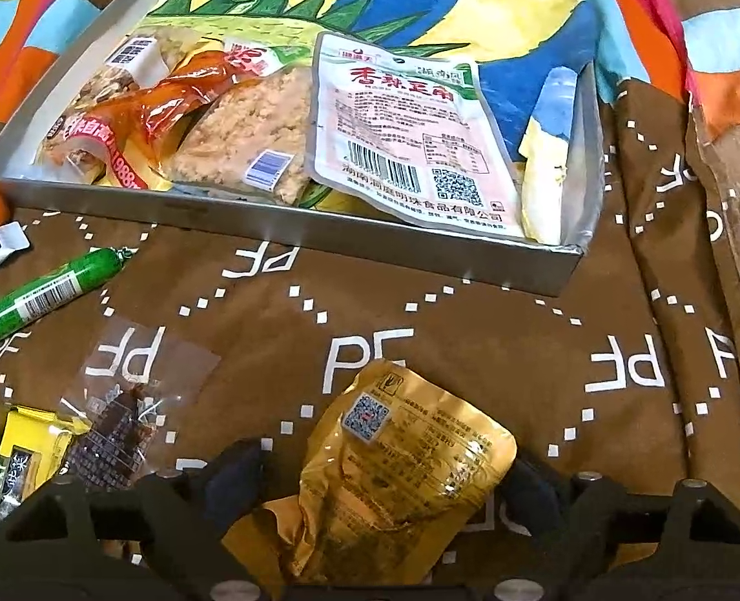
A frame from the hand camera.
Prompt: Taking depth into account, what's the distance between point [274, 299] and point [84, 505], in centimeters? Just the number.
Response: 13.2

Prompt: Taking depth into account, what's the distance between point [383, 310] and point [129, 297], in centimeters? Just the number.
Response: 11.7

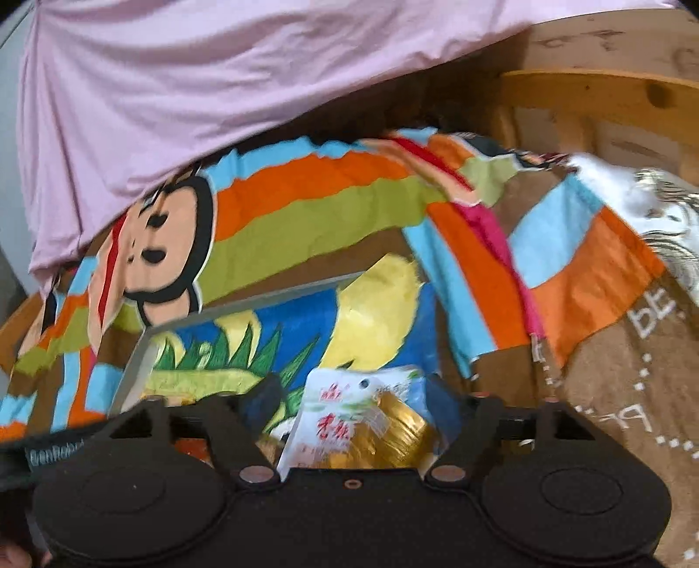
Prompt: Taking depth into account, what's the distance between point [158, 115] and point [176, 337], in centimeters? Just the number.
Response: 44.5

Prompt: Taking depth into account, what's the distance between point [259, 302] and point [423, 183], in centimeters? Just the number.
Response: 24.2

